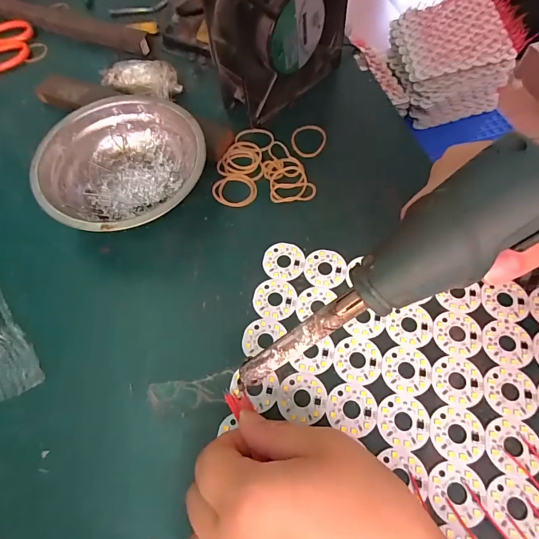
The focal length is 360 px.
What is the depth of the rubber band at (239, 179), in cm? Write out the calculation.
Opposite edges: (211, 190), (257, 190)
True size ≈ 3.9 cm
Apparent size = 257 − 211 = 46 px
Depth = focal length × true size ÷ apparent size = 360 × 3.9 ÷ 46 = 30.5 cm
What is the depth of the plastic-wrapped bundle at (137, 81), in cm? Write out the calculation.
Opposite edges: (101, 73), (182, 85)
True size ≈ 7.9 cm
Apparent size = √((182 − 101)² + (85 − 73)²) = 82 px
Depth = focal length × true size ÷ apparent size = 360 × 7.9 ÷ 82 = 34.7 cm
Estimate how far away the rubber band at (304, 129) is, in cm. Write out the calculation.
Opposite edges: (290, 141), (326, 141)
True size ≈ 3.2 cm
Apparent size = 326 − 290 = 36 px
Depth = focal length × true size ÷ apparent size = 360 × 3.2 ÷ 36 = 32.0 cm
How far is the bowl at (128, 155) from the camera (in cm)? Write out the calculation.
Opposite edges: (30, 163), (205, 163)
True size ≈ 14.1 cm
Apparent size = 205 − 30 = 175 px
Depth = focal length × true size ÷ apparent size = 360 × 14.1 ÷ 175 = 29.0 cm
